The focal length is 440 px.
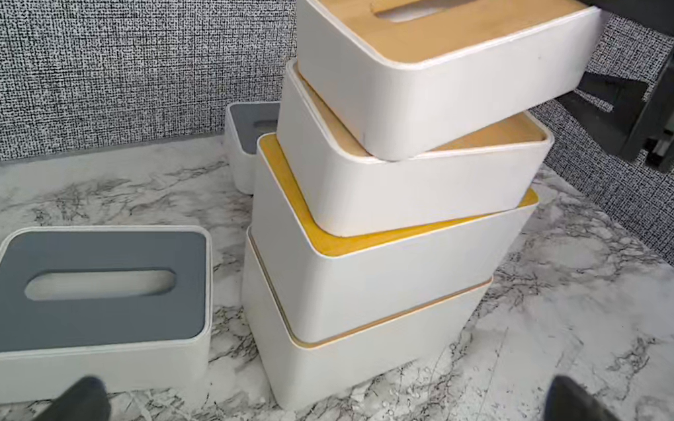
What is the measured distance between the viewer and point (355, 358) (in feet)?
1.27

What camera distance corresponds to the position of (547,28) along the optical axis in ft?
0.79

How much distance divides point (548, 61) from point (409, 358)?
0.29m

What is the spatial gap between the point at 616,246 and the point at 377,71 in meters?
0.60

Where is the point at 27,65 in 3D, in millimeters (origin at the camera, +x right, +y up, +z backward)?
(-377, 165, -503)

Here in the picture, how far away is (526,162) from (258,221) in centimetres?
20.7

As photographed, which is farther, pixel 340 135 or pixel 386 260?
pixel 386 260

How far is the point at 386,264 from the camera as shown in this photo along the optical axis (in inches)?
12.35

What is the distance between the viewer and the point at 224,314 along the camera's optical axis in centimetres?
45.1

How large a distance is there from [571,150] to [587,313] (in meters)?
0.36

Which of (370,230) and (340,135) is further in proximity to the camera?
(370,230)

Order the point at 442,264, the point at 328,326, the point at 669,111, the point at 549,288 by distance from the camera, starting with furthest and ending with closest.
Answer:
the point at 549,288 → the point at 442,264 → the point at 328,326 → the point at 669,111

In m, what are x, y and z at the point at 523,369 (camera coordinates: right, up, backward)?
(0.189, -0.149, -0.491)

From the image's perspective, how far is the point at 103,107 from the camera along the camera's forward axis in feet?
1.90

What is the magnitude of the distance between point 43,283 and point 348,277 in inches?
10.37

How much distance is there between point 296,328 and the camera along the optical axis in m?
0.33

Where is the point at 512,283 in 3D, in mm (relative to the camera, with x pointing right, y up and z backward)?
(214, -80, -574)

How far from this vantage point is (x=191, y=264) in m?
0.41

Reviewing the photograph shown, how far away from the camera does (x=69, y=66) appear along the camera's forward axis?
0.53 m

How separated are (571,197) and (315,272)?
0.60 metres

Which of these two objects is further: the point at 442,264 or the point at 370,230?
the point at 442,264

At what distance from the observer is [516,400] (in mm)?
465

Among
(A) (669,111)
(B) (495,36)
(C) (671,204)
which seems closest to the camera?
(B) (495,36)
